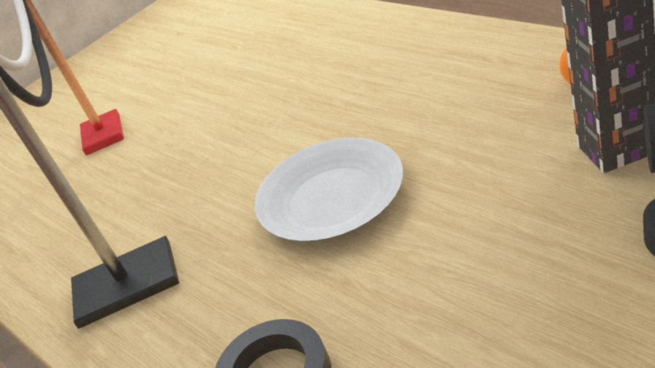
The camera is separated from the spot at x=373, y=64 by forty-six inches.
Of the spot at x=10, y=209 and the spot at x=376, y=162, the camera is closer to the spot at x=376, y=162.
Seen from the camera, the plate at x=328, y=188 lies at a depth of thirty-eight inches.
